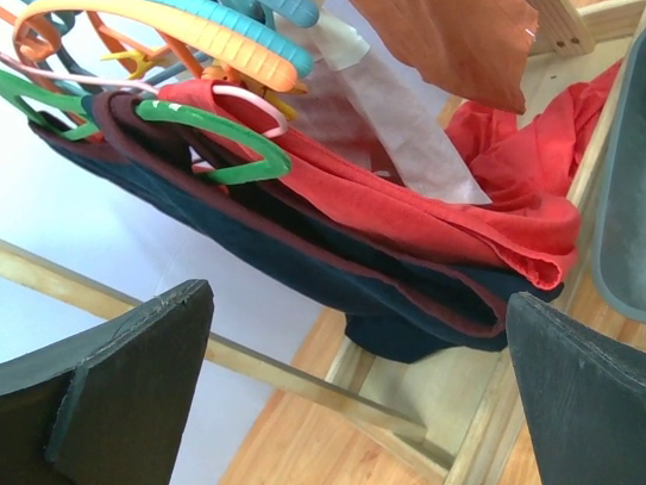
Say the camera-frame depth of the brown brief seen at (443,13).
0.394 metres.

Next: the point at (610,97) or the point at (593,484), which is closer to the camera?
The point at (593,484).

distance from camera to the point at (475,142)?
0.650 metres.

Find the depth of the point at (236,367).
0.425 metres.

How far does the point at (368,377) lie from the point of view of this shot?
0.648 metres.

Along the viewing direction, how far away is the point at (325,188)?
0.292 metres.

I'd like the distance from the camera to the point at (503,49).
0.376 metres.

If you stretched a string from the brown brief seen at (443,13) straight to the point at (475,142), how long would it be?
0.280 metres.

